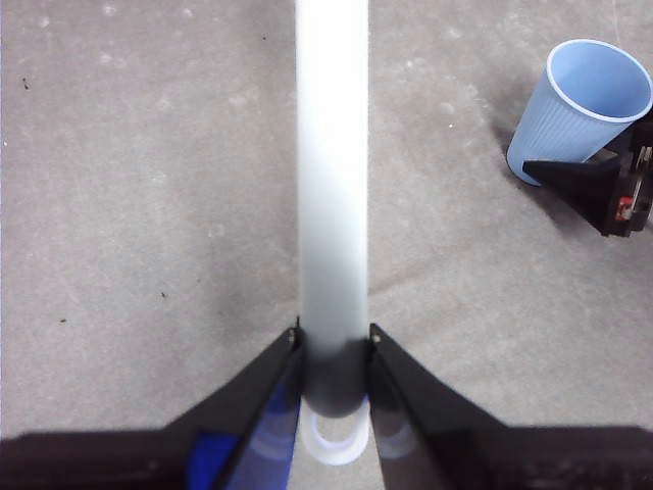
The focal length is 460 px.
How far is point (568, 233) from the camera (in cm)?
41.8
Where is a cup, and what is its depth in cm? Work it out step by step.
Pixel: (593, 91)
Edges: (542, 73), (600, 148)
Span in pixels = sqrt((600 - 542)^2 + (148 - 73)^2) = 95 px
Physical span ≈ 7.6 cm
Distance = focal length * physical span / span in pixels = 460 * 7.6 / 95 = 36.8 cm
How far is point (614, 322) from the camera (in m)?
0.382
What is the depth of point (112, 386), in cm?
33.1
